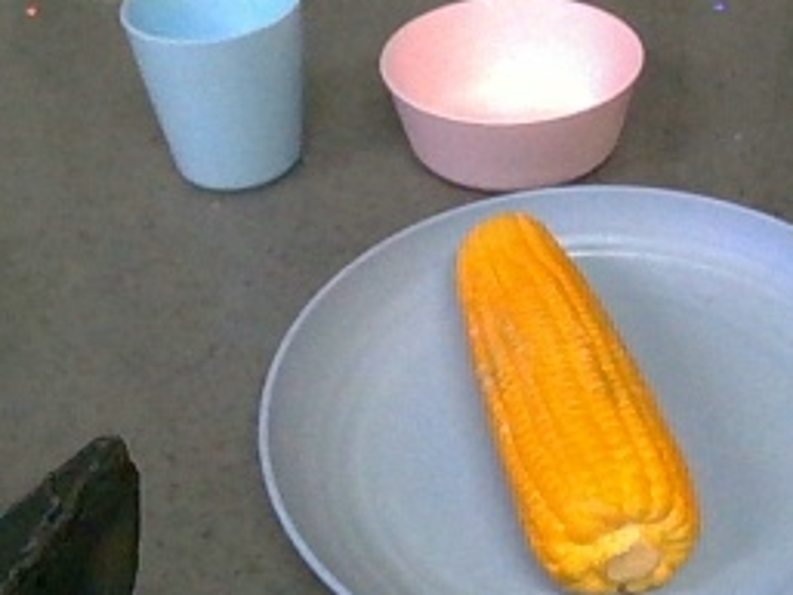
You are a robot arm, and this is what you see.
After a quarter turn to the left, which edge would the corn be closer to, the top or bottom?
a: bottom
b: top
b
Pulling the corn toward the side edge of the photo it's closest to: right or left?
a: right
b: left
a
